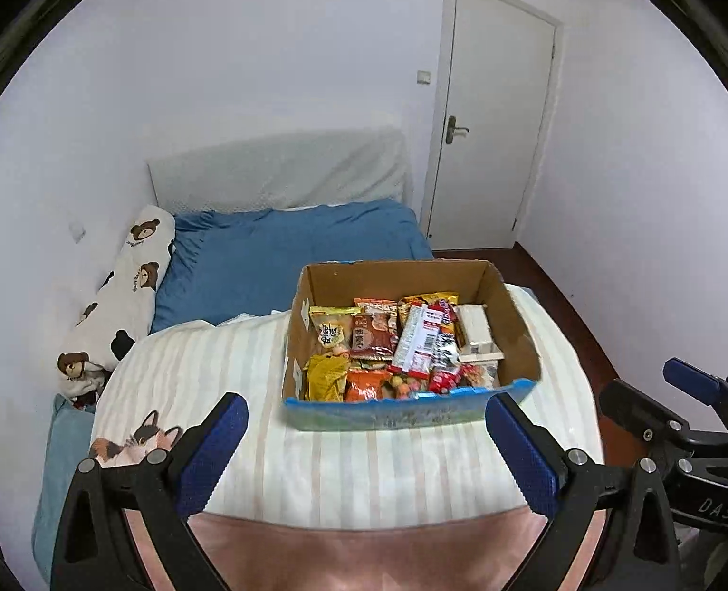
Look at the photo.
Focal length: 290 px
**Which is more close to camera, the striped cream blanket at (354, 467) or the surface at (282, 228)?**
the striped cream blanket at (354, 467)

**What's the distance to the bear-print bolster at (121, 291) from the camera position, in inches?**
roughly 35.2 in

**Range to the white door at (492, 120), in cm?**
roughly 147.0 cm

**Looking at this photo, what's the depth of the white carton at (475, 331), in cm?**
roughly 43.9 cm

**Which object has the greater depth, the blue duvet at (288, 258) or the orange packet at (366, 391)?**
the blue duvet

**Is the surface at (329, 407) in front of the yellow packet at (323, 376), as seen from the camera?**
yes

